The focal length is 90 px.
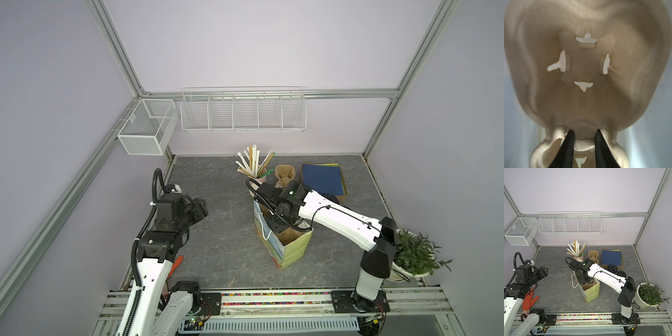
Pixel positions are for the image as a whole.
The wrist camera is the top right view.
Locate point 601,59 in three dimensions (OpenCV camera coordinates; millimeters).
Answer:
(18, -33, 133)

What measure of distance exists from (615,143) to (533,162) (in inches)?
3.52

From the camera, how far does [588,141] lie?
0.095 m

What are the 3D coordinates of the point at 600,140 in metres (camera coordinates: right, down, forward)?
(0.010, 0.042, 0.077)

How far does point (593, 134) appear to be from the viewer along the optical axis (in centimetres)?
9.8

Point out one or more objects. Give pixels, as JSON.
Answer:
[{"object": "moulded pulp cup carrier", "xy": [584, 101]}]

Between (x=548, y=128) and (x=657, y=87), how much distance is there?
186 mm

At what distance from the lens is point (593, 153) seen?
0.356 ft

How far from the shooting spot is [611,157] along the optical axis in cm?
6.3

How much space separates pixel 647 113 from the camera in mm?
185

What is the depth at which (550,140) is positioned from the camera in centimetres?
10.0

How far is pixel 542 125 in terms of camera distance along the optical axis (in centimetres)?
11.6

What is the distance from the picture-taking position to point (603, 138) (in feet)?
0.263
